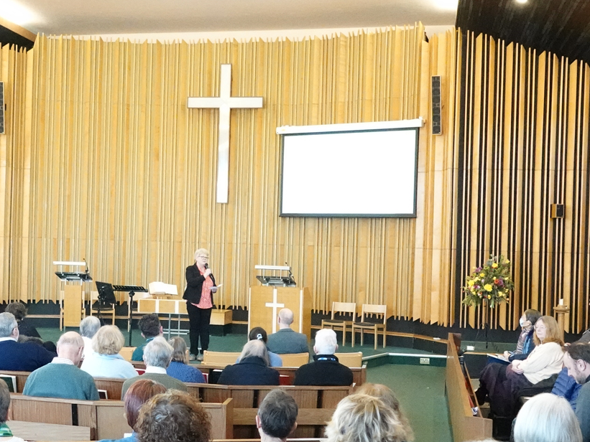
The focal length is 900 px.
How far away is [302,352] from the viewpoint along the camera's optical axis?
25.4 ft

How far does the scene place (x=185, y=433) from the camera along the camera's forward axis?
249cm

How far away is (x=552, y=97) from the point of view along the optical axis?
11933 millimetres

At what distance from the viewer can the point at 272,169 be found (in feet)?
43.7

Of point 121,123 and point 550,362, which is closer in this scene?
point 550,362

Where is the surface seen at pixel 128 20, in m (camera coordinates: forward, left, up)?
(12.93, 2.40, 2.89)

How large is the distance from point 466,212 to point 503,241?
61 centimetres

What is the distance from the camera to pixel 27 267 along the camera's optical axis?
13.5 metres

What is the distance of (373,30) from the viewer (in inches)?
513

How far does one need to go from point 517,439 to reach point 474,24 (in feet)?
31.2

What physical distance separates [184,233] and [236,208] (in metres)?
0.87

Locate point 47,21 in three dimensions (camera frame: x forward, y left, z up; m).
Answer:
(13.09, 3.64, 2.93)

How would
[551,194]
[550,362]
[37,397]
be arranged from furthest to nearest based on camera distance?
[551,194] > [550,362] > [37,397]

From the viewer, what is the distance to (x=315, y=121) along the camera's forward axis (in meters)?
13.1

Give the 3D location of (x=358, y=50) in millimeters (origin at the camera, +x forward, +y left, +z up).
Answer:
(12875, -884, 2393)

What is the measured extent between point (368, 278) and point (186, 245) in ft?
9.08

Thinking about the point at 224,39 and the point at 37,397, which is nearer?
the point at 37,397

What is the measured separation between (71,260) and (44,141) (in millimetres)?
1886

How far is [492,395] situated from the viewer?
691 centimetres

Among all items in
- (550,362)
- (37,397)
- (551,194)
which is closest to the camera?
(37,397)

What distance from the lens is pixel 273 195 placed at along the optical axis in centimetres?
1333

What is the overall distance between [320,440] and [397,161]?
874 centimetres
